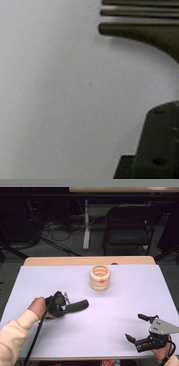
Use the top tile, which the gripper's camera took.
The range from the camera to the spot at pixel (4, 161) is 13 centimeters.
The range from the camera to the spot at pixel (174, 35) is 9 centimeters.
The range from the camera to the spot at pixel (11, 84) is 12 centimeters.
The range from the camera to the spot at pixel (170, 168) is 7 centimeters.
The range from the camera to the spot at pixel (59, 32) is 12 centimeters.
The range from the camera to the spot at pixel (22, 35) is 12 centimeters.
